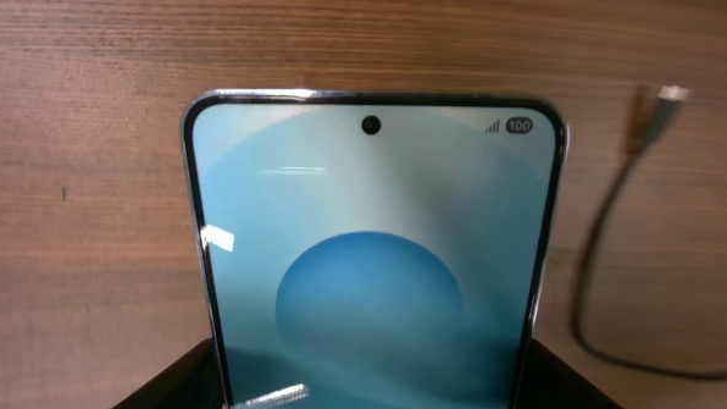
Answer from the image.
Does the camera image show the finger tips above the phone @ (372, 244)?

No

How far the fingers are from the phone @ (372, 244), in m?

Around 0.034 m

